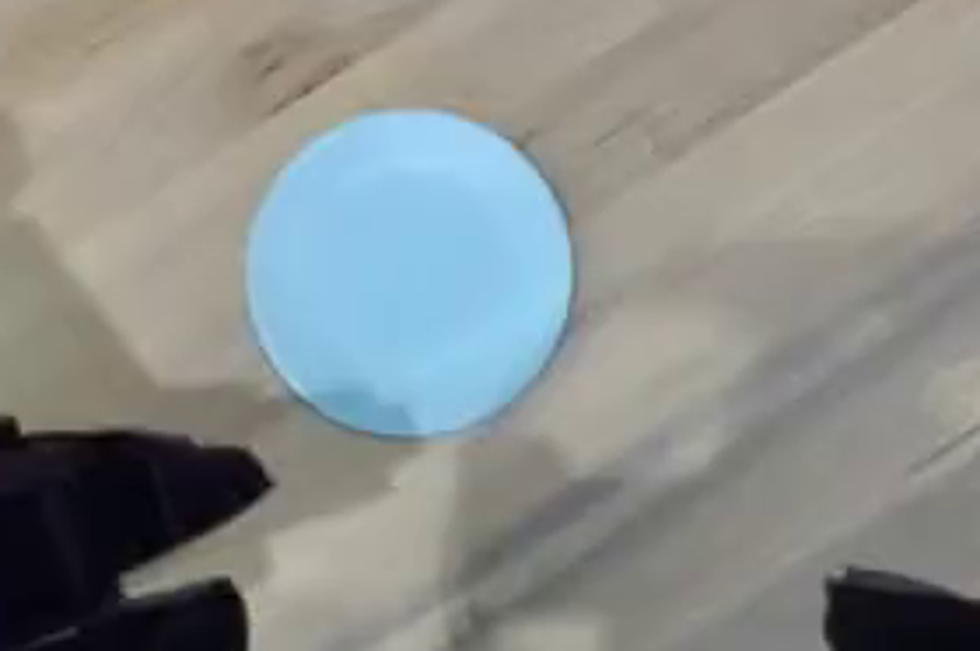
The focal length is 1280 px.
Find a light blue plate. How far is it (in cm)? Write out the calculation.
Pixel: (407, 243)
Edges: (246, 274), (572, 274)
Span in the image = 572 - 246 = 326 px
Physical span ≈ 11.5 cm
Depth = focal length × physical span / span in the image = 1280 × 11.5 / 326 = 45.2 cm
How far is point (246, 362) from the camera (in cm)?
45.9
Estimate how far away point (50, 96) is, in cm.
46.0
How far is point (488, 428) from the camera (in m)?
0.456
